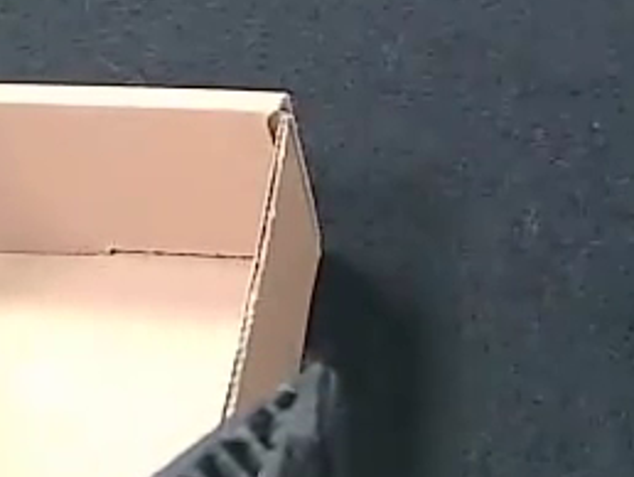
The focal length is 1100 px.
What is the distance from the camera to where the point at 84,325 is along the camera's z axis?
0.895 ft

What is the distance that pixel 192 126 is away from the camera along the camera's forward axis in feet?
0.786

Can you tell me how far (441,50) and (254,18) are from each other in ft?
0.186

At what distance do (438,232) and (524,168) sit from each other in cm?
3.0

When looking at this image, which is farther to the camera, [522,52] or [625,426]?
[522,52]

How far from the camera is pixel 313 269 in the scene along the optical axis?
0.869ft

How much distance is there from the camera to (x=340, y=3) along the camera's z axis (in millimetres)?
327

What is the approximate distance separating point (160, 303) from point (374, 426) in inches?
2.45

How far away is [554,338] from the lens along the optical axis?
0.252 meters

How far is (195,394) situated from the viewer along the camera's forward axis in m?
0.257

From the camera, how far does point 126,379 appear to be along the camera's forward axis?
262 mm

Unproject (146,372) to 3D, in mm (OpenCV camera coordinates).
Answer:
(-39, 31, 262)

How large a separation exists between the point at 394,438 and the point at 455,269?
0.046 metres

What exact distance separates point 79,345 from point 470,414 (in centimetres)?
9.3

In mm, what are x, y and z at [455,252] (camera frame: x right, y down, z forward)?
(34, 3, 270)

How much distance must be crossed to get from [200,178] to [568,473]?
0.104m

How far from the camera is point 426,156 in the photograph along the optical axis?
0.948 ft

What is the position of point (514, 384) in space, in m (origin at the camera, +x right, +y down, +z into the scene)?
(0.044, 0.033, 0.246)

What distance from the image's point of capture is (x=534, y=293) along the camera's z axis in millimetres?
259
